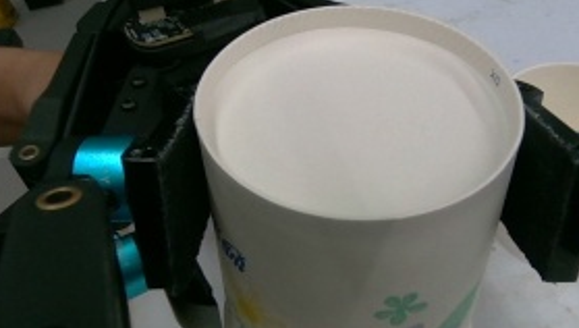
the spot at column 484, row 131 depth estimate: 7.4 cm.
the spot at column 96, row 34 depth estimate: 14.1 cm.
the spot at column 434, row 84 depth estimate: 8.2 cm.
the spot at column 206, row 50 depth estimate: 15.7 cm.
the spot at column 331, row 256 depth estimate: 6.9 cm.
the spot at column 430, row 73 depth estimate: 8.4 cm.
